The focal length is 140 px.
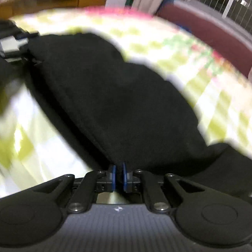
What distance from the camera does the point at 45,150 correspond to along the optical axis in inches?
6.65

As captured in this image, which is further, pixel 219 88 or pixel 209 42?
pixel 209 42

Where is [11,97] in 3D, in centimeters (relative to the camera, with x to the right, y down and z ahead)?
(-20.2, -5.4, 19.6)

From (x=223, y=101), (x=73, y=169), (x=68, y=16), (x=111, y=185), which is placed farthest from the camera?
(x=68, y=16)

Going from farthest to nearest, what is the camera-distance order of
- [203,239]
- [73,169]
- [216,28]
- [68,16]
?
[216,28]
[68,16]
[73,169]
[203,239]

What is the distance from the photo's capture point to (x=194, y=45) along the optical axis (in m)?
0.754

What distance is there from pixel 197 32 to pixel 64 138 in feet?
7.008

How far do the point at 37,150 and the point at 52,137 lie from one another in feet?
0.094

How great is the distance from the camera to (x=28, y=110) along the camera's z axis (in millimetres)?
193

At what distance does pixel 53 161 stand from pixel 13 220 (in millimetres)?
138

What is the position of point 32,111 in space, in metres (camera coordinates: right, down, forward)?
(-0.147, -0.025, 0.194)

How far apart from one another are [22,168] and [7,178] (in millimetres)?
27

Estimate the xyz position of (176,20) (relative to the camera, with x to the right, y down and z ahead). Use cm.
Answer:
(74.2, -150.8, 158.6)

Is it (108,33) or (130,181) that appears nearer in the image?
(130,181)

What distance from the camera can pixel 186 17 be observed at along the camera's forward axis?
1.487 meters

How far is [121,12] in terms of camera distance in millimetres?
863

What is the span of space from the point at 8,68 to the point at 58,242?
247 millimetres

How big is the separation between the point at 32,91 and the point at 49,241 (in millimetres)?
251

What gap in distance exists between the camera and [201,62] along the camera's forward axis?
55.5cm

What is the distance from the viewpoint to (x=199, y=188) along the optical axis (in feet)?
0.231

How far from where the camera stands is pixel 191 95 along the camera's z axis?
351 millimetres

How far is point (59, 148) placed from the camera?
0.583ft
